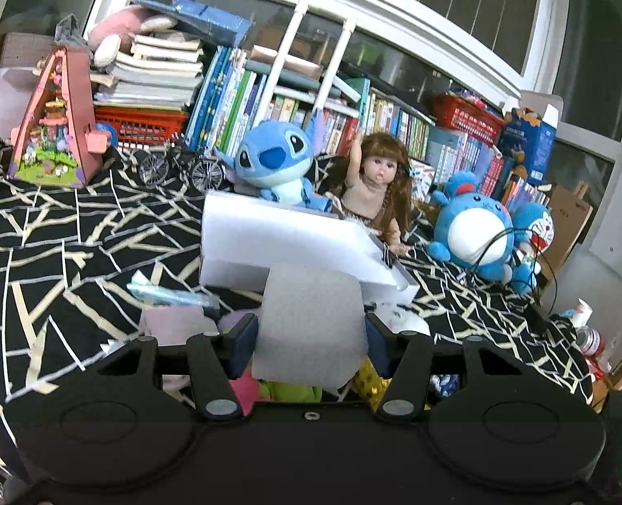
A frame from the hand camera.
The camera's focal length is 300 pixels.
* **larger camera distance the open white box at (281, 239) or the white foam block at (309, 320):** open white box
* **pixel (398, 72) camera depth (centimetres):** 84.3
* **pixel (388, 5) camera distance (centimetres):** 61.8
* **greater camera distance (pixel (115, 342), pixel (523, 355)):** pixel (523, 355)
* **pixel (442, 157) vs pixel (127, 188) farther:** pixel (442, 157)
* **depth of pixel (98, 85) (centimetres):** 43.0
